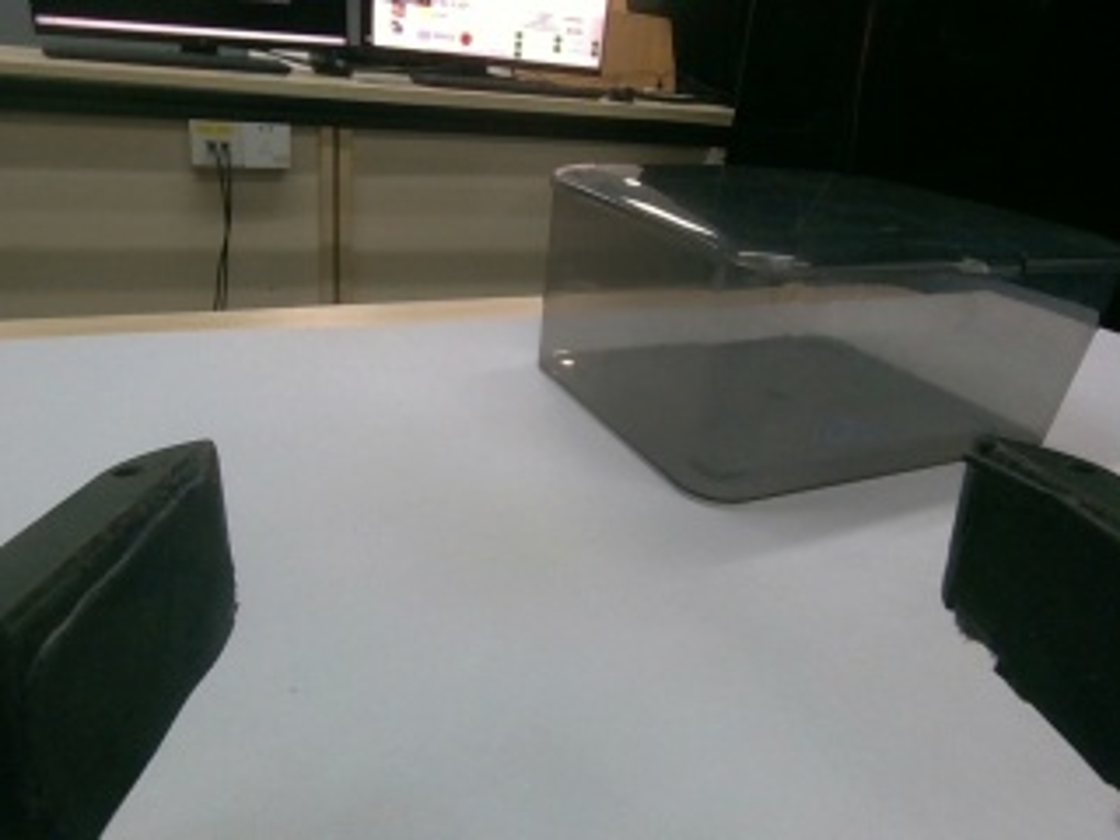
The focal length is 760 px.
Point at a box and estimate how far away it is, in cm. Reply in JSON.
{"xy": [817, 323], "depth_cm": 27.5}
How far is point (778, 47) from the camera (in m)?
1.361
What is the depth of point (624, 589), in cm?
25.0
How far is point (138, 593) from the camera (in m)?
0.070
